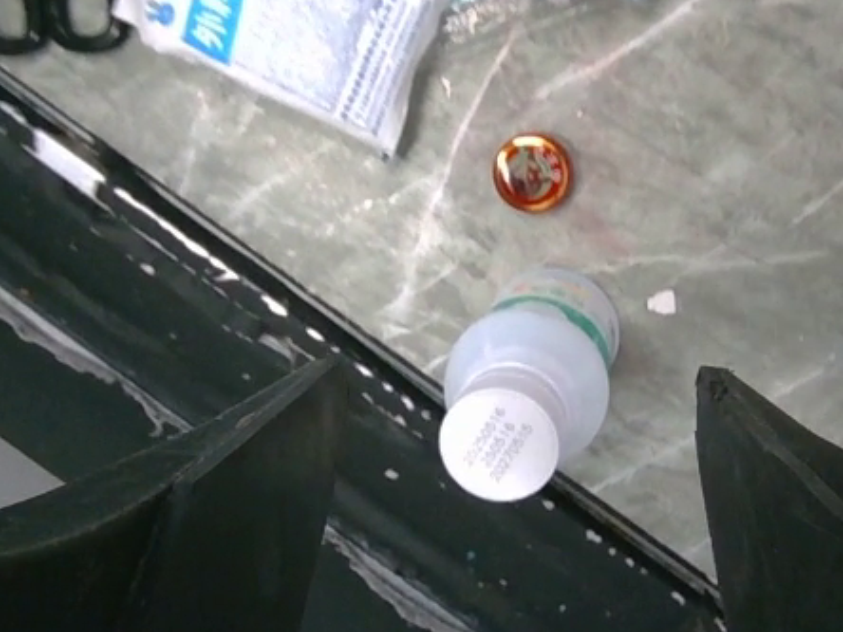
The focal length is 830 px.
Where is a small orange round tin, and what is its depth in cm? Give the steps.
Location: (532, 171)
Edge pixels: (492, 173), (572, 173)
Apparent size = 572 - 492 = 80 px
True size ≈ 2.6 cm
Distance from the camera = focal length · true size / apparent size = 830 · 2.6 / 80 = 27.0 cm
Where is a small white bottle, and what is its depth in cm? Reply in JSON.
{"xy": [524, 384], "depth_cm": 19.7}
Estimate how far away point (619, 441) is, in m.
0.293
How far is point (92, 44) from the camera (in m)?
0.288
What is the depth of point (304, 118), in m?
0.285
